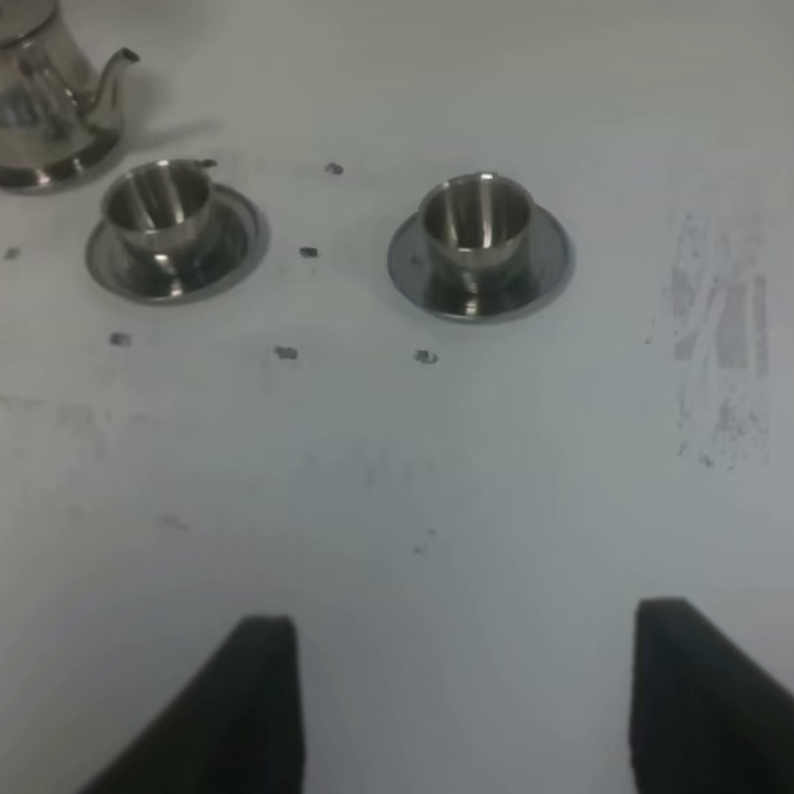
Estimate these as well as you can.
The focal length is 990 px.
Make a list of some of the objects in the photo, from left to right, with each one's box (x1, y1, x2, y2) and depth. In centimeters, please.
1. metal saucer: [86, 185, 268, 306]; 54.7 cm
2. metal cup: [103, 159, 220, 276]; 53.8 cm
3. metal saucer: [389, 207, 572, 323]; 51.1 cm
4. metal cup: [419, 172, 536, 294]; 51.0 cm

